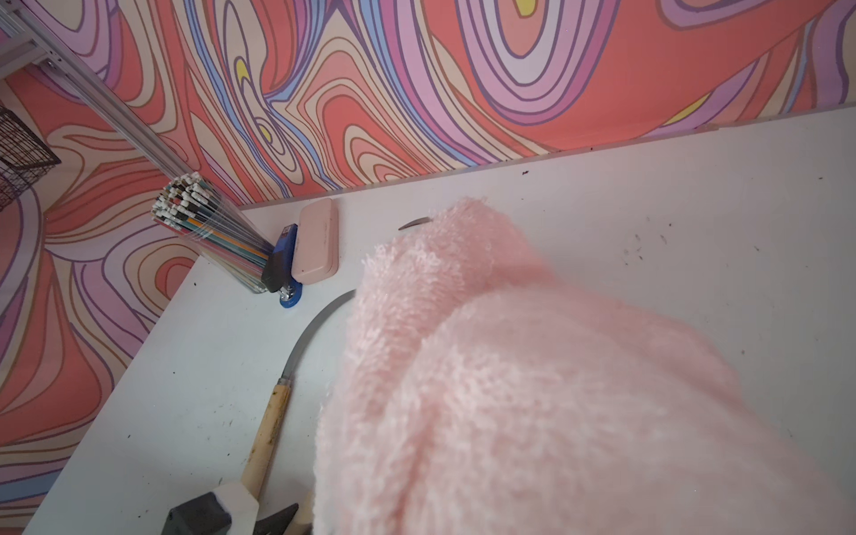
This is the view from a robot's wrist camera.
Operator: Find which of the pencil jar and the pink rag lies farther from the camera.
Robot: That would be the pencil jar.
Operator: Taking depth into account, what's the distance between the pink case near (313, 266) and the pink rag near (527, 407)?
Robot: Just about 46.1 cm.
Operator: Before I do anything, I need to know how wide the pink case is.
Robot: 7.5 cm or so.
